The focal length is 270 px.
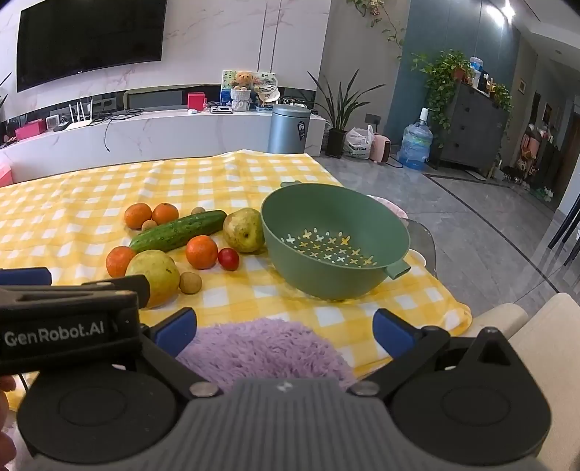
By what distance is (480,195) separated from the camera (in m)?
2.130

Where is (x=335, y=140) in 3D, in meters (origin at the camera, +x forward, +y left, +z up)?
(2.054, -0.354, 0.745)

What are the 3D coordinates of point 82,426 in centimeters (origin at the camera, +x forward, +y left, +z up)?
(3.3, 4.2, -3.8)

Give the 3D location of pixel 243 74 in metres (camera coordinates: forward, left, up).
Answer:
(1.690, 0.326, 1.148)

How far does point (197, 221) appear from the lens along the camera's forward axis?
0.381 m

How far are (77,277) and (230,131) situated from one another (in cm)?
160.4

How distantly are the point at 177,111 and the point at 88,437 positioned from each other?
79.38 inches

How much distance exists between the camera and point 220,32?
58.38 inches

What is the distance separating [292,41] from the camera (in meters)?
1.674

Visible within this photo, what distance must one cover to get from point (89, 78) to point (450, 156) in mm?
3253

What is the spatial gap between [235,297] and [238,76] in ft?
6.068

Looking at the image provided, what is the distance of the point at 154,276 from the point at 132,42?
1.873 metres

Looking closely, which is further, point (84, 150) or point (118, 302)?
point (84, 150)

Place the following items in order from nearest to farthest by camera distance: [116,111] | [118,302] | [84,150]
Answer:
1. [118,302]
2. [84,150]
3. [116,111]

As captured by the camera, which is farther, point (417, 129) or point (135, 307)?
point (417, 129)

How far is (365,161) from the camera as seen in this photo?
215.1 cm

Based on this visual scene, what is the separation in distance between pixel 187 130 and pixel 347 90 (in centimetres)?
123.1

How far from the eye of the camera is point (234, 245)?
0.361m

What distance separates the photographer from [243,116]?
5.470 ft

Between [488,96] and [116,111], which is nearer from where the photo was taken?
[116,111]

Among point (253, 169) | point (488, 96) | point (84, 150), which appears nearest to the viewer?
point (253, 169)

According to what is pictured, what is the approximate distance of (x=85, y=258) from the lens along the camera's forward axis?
0.317 meters

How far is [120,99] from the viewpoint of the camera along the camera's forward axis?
4.981ft
